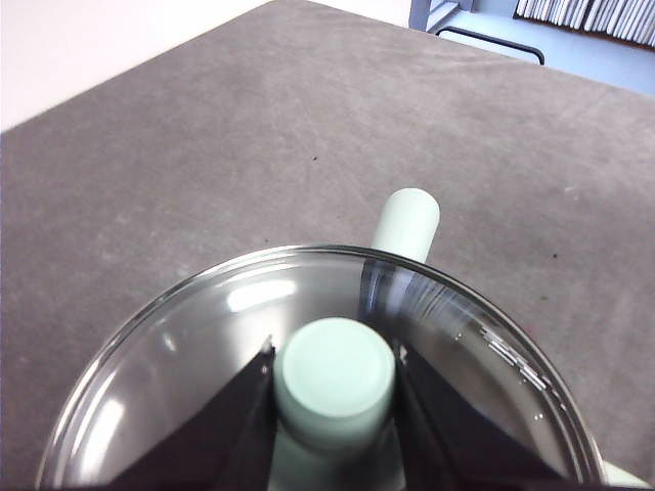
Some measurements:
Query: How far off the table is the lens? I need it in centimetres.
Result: 28.4
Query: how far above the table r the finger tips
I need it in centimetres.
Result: 16.9
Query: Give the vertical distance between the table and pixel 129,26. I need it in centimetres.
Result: 4.5
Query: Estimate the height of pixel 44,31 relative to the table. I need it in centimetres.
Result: 7.2
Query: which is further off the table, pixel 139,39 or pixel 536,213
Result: pixel 139,39
